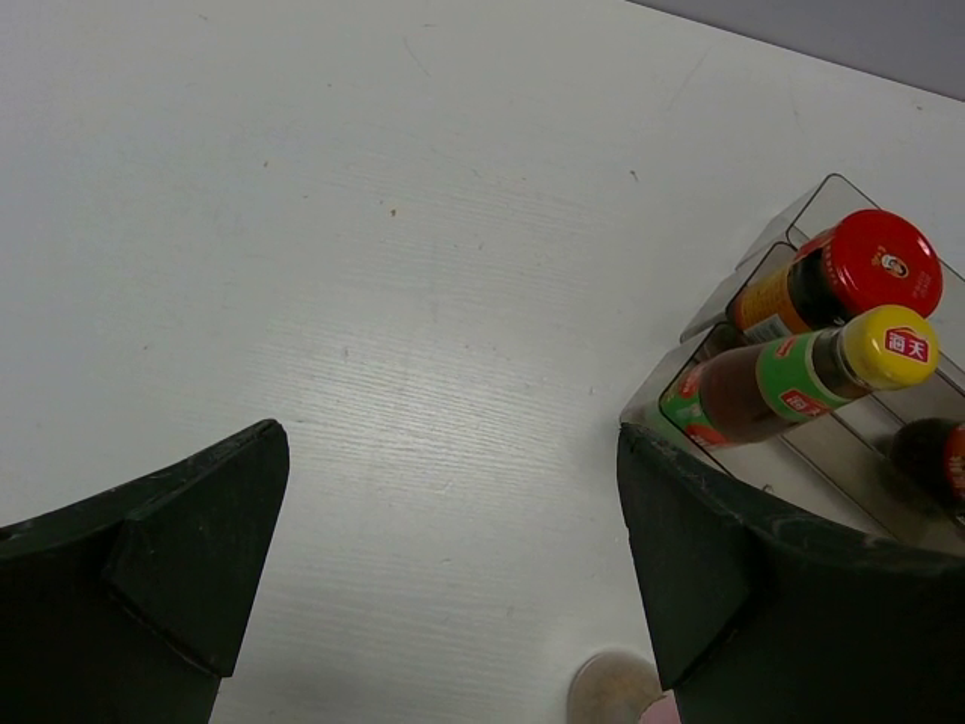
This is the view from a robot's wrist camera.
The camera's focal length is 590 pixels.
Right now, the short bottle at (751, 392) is 198 mm from the gripper tips.
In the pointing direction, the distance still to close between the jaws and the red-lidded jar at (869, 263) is 153 mm.
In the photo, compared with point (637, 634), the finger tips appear higher.
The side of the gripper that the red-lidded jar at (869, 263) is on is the right.
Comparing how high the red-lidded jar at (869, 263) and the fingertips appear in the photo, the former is higher.
